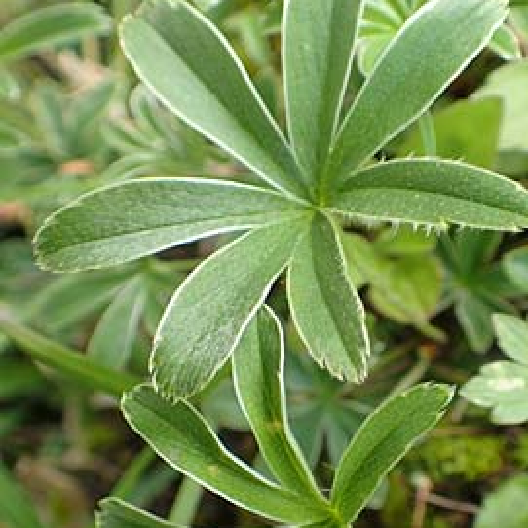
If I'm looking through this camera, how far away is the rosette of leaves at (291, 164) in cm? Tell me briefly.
Close to 17.0 cm.

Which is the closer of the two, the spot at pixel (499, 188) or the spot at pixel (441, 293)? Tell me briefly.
The spot at pixel (499, 188).

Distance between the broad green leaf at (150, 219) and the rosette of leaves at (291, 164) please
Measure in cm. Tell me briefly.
approx 1.5 cm

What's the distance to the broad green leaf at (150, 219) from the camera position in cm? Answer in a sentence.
That's 16.4 cm.

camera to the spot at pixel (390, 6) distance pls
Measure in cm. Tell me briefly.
About 18.3 cm from the camera.

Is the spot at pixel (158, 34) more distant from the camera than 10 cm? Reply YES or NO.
YES

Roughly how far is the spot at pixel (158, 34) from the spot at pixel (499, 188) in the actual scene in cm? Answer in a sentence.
The distance is about 3.7 cm.

